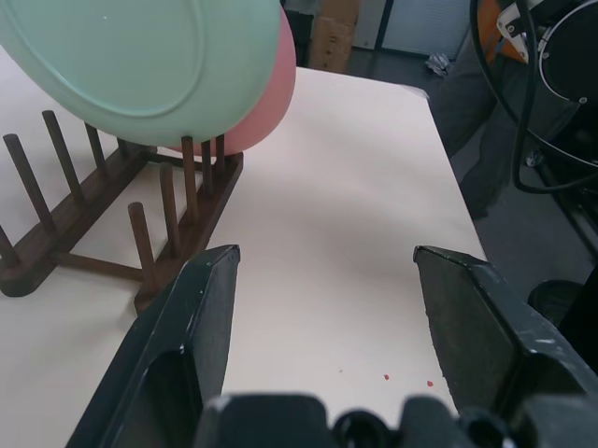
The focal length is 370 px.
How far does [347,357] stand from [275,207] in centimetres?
15.4

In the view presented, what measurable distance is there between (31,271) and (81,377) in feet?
0.271

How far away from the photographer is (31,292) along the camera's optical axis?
0.238m

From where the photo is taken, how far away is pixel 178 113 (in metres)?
0.225

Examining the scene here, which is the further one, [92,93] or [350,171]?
[350,171]

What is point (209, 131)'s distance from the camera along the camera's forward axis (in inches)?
9.59

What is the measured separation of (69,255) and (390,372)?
0.232 meters

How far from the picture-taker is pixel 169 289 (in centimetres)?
7.1

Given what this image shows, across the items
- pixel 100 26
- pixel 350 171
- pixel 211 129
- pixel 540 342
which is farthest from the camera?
pixel 350 171

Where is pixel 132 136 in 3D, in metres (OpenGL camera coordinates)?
(-0.113, 0.061, -0.248)

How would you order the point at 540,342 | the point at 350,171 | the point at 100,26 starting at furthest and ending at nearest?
the point at 350,171
the point at 100,26
the point at 540,342

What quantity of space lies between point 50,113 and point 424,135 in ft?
1.375

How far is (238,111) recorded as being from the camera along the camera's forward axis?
23.3 centimetres

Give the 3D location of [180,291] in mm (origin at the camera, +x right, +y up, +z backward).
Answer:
(-23, -13, -70)

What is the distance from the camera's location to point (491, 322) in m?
0.067

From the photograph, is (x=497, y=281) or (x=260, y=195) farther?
(x=260, y=195)

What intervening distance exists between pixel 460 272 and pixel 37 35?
9.82 inches

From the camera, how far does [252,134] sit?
0.320m

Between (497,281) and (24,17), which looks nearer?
(497,281)

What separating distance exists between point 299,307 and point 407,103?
1.385 ft

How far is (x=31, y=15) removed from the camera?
0.647 ft

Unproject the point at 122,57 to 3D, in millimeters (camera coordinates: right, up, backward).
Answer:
(-99, 96, -206)

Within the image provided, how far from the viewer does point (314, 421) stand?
5.3cm
